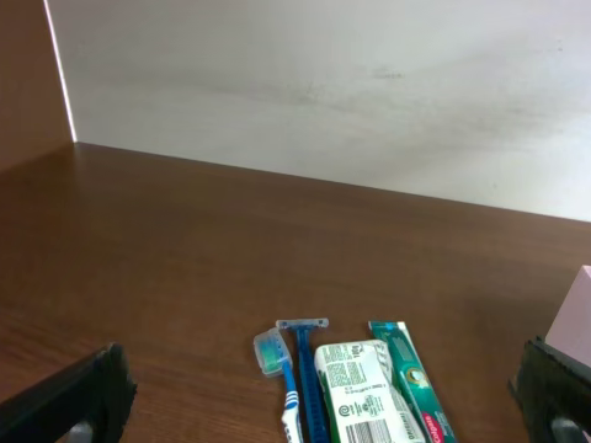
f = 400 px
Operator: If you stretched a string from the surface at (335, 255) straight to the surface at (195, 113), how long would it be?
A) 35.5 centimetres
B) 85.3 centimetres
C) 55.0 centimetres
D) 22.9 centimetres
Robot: A)
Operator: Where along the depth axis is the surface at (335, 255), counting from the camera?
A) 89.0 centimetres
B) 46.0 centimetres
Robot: B)
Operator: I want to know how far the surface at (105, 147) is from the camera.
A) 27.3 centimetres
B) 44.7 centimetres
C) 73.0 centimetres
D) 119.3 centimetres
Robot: C)
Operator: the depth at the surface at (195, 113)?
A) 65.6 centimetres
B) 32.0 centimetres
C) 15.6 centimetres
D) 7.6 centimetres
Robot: A)
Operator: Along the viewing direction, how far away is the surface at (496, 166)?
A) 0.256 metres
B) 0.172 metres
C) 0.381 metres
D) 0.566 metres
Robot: D)
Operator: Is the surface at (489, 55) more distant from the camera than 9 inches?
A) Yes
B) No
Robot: A)
